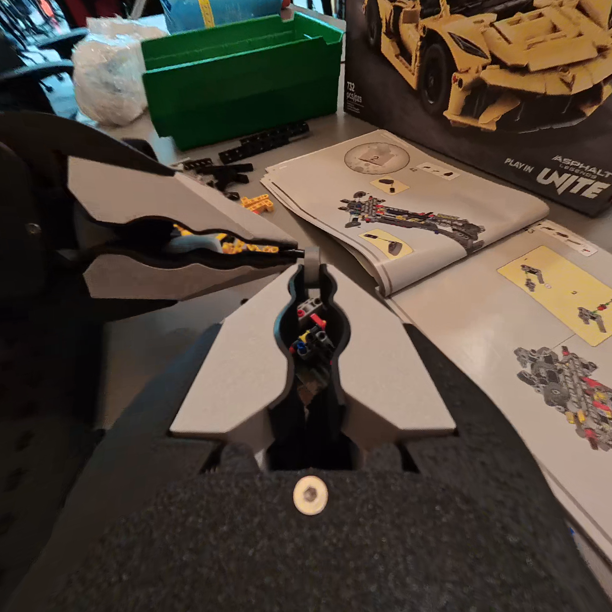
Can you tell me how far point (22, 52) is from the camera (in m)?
2.912

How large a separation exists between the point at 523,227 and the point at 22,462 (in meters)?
0.416

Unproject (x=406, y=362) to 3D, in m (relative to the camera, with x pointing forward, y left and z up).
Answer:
(0.080, -0.029, -0.016)

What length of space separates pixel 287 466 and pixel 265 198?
0.902 feet

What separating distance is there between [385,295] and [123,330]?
0.222 metres

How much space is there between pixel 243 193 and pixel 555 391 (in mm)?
356

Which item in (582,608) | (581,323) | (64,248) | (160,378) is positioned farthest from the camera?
(581,323)

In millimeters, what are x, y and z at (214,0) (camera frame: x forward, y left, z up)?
(851, 276, 930)

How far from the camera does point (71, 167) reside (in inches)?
4.73

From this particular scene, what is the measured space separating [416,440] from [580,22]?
0.348 meters

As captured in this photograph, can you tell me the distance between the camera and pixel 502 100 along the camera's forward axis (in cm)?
27.7

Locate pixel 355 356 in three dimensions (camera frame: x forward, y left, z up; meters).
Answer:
(0.083, -0.015, -0.014)

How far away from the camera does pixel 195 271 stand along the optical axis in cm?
14.2

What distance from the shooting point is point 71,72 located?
0.819 metres

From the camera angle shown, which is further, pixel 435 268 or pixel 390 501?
pixel 435 268

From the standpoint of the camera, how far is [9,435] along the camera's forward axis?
0.602 ft

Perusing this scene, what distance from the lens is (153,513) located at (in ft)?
0.162

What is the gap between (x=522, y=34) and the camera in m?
0.240

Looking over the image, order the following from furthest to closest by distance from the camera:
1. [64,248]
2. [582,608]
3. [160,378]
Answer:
[64,248] > [160,378] > [582,608]

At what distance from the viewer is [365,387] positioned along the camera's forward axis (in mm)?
74

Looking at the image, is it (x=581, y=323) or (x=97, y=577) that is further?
(x=581, y=323)

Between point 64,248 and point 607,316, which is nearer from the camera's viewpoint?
point 64,248

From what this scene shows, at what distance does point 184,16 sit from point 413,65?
3.038 ft
